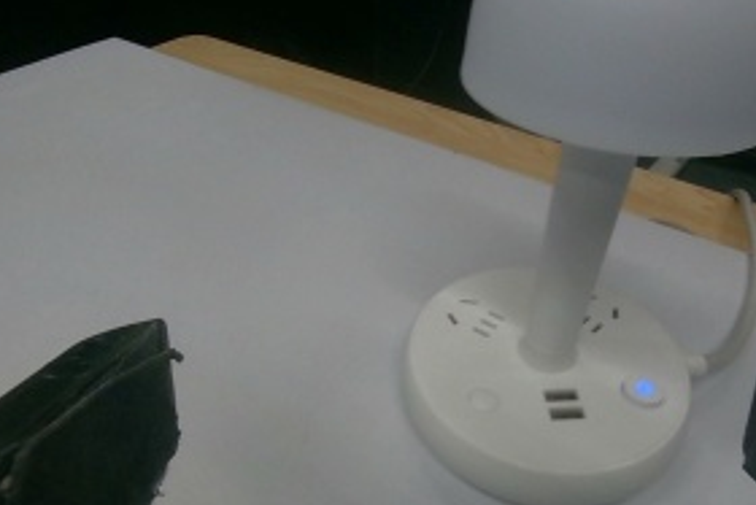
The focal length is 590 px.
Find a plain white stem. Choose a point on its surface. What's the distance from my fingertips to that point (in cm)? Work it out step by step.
Where the fingertips would meet: at (444, 355), depth: about 11.2 cm
Plain white stem: at (592, 182), depth: about 17.9 cm
Ahead = object depth - fingertip depth = 17.9 - 11.2 = 6.7 cm
Right of the fingertips: about 5.1 cm
Down from the fingertips: about -4.8 cm
Distance = sqrt(ahead^2 + right^2 + down^2) = sqrt(6.7^2 + 5.1^2 + (-4.8)^2) = 9.7 cm
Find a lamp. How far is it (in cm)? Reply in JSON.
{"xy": [641, 71], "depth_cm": 13.0}
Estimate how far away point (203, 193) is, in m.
0.38
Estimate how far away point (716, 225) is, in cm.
39.8
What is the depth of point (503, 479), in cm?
21.0
